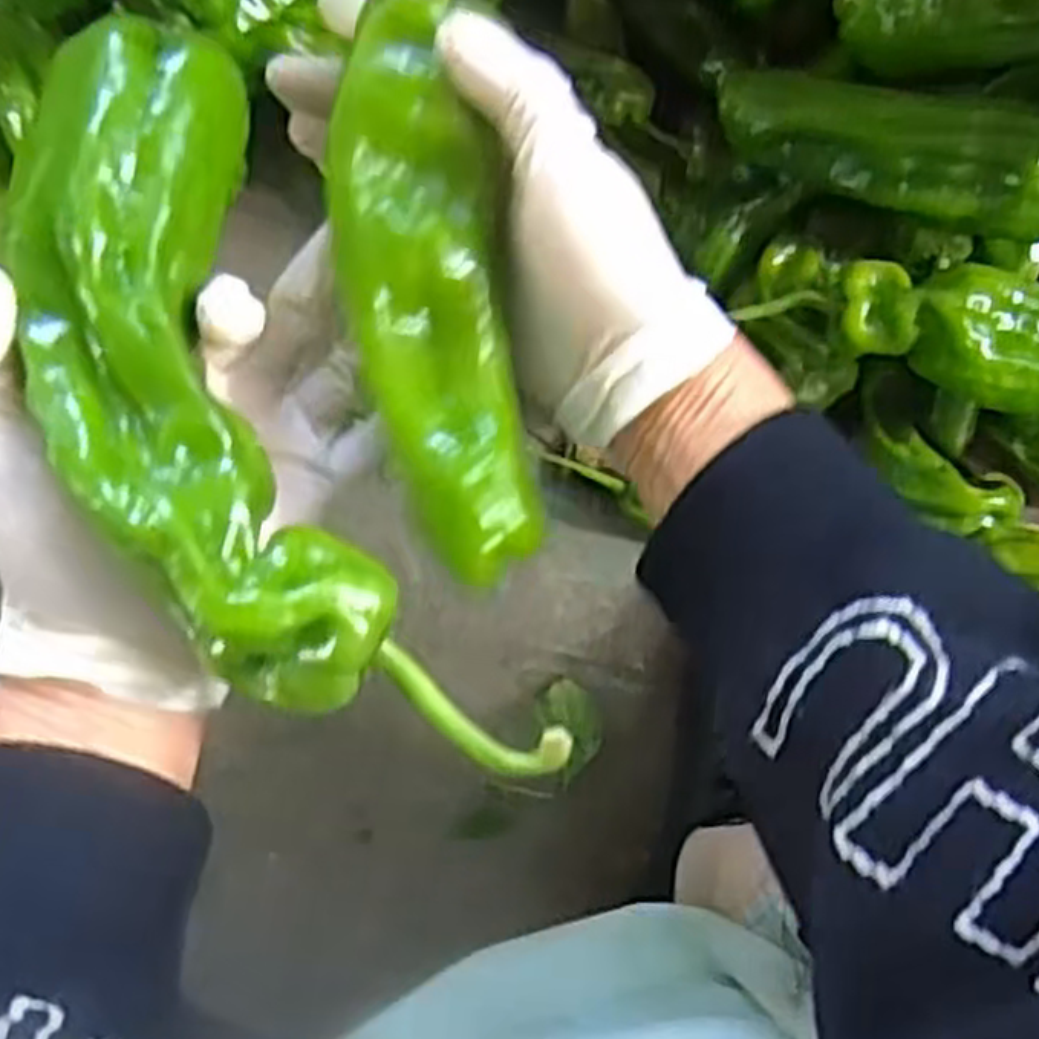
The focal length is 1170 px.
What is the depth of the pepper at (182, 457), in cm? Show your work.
Edges: (105, 13), (477, 763)
Real size ~ 23.0 cm
Apparent size = sqrt((477 - 105)**2 + (763 - 13)**2) = 837 px
Distance = focal length * real size / apparent size = 1170 * 23.0 / 837 = 32.2 cm
